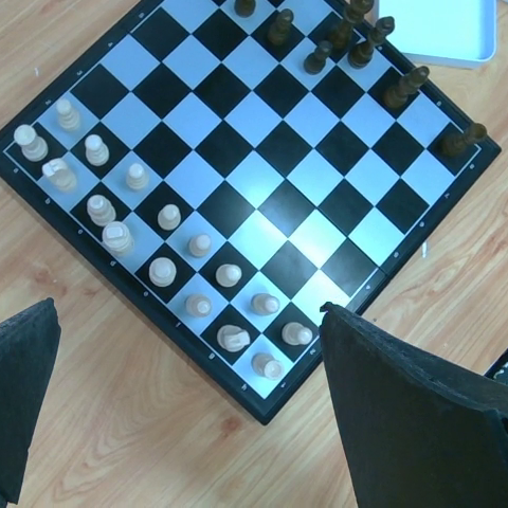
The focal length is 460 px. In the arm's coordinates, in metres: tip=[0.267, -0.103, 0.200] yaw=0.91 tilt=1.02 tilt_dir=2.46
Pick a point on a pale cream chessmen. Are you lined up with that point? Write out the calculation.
Pale cream chessmen: pixel (233, 338)
Spot straight below the gripper: (179, 315)
Gap right in the image ≈ 0.033 m
Gap up in the image ≈ -0.013 m
Image right, in the arm's axes = (cos(yaw), sin(yaw)) = (cos(0.91), sin(0.91)) = (0.614, 0.790)
Image up, in the arm's axes = (-sin(yaw), cos(yaw)) = (-0.790, 0.614)
Move = gap right × image right + gap up × image up = 0.033 × (0.614, 0.790) + (-0.013) × (-0.790, 0.614) = (0.031, 0.018) m
Goal = tip + move = (0.267, -0.103) + (0.031, 0.018) = (0.298, -0.085) m
Distance to move = √(0.031² + 0.018²) = 0.036 m
Lined up (within 0.02 m)? 0.036 ≥ 0.02, so no
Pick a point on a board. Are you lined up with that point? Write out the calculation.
Board: pixel (302, 171)
Spot straight below the gripper: (179, 315)
Gap right in the image ≈ 0.089 m
Gap up in the image ≈ 0.107 m
Image right, in the arm's axes = (cos(yaw), sin(yaw)) = (cos(0.91), sin(0.91)) = (0.614, 0.790)
Image up, in the arm's axes = (-sin(yaw), cos(yaw)) = (-0.790, 0.614)
Move = gap right × image right + gap up × image up = 0.089 × (0.614, 0.790) + 0.107 × (-0.790, 0.614) = (-0.030, 0.136) m
Goal = tip + move = (0.267, -0.103) + (-0.030, 0.136) = (0.237, 0.033) m
Distance to move = √((-0.030)² + 0.136²) = 0.139 m
Lined up (within 0.02 m)? 0.139 ≥ 0.02, so no
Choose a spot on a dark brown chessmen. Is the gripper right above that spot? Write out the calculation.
Dark brown chessmen: pixel (398, 92)
Spot straight below the gripper: (179, 315)
Gap right in the image ≈ 0.158 m
Gap up in the image ≈ 0.165 m
Image right, in the arm's axes = (cos(yaw), sin(yaw)) = (cos(0.91), sin(0.91)) = (0.614, 0.790)
Image up, in the arm's axes = (-sin(yaw), cos(yaw)) = (-0.790, 0.614)
Move = gap right × image right + gap up × image up = 0.158 × (0.614, 0.790) + 0.165 × (-0.790, 0.614) = (-0.033, 0.226) m
Goal = tip + move = (0.267, -0.103) + (-0.033, 0.226) = (0.234, 0.123) m
Distance to move = √((-0.033)² + 0.226²) = 0.228 m
Lined up (within 0.02 m)? 0.228 ≥ 0.02, so no
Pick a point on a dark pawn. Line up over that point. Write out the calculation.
Dark pawn: pixel (314, 62)
Spot straight below the gripper: (179, 315)
Gap right in the image ≈ 0.099 m
Gap up in the image ≈ 0.189 m
Image right, in the arm's axes = (cos(yaw), sin(yaw)) = (cos(0.91), sin(0.91)) = (0.614, 0.790)
Image up, in the arm's axes = (-sin(yaw), cos(yaw)) = (-0.790, 0.614)
Move = gap right × image right + gap up × image up = 0.099 × (0.614, 0.790) + 0.189 × (-0.790, 0.614) = (-0.089, 0.194) m
Goal = tip + move = (0.267, -0.103) + (-0.089, 0.194) = (0.178, 0.091) m
Distance to move = √((-0.089)² + 0.194²) = 0.213 m
Lined up before moving (within 0.02 m)? 0.213 ≥ 0.02, so no
